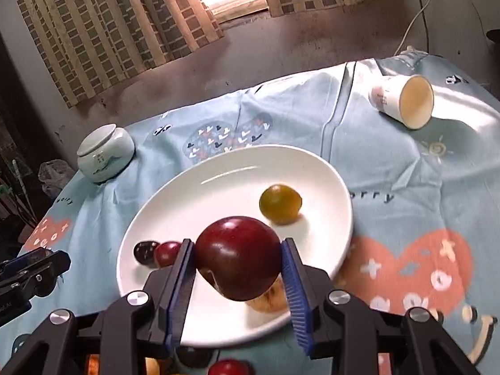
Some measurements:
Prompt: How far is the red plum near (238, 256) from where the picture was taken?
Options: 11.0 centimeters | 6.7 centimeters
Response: 11.0 centimeters

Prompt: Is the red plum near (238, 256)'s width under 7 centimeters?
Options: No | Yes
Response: Yes

